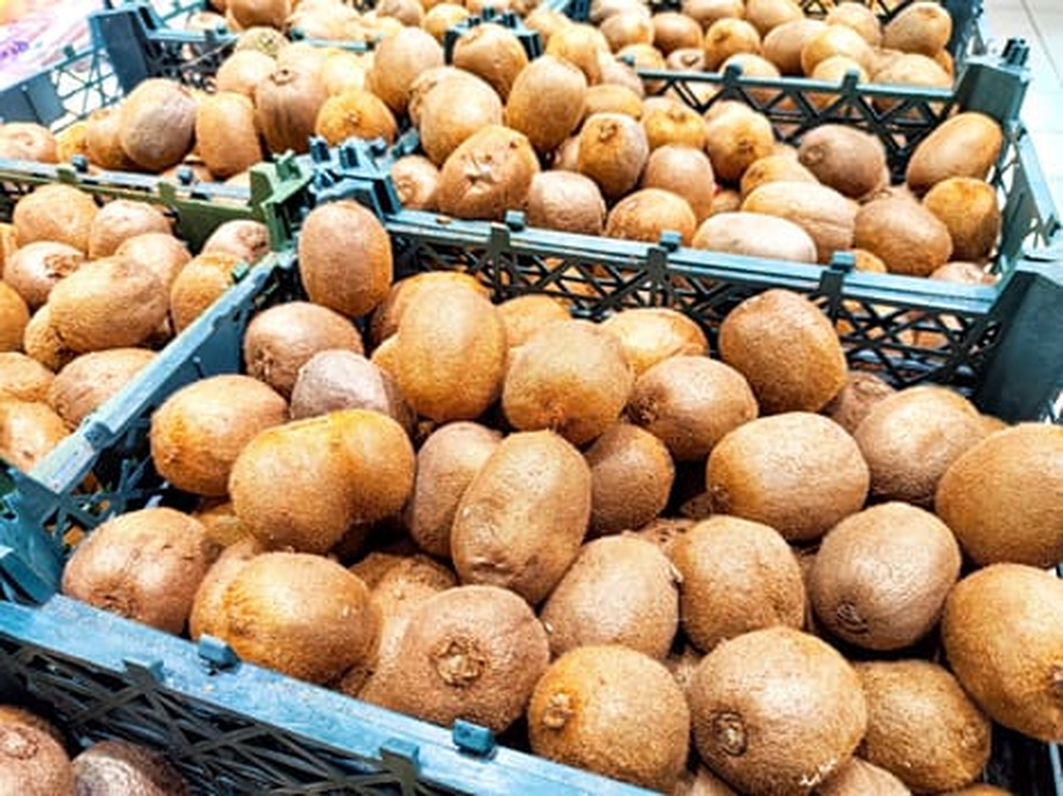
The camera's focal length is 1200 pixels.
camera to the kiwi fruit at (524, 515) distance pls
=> 40.6cm, roughly.
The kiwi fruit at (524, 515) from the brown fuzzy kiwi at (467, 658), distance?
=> ~5.5cm
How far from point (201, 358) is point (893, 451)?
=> It comes to 28.3cm.
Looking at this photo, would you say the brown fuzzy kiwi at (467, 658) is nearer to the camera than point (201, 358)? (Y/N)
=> Y
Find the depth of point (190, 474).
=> 46.3cm or so.
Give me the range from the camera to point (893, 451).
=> Somewhere near 45.6cm.
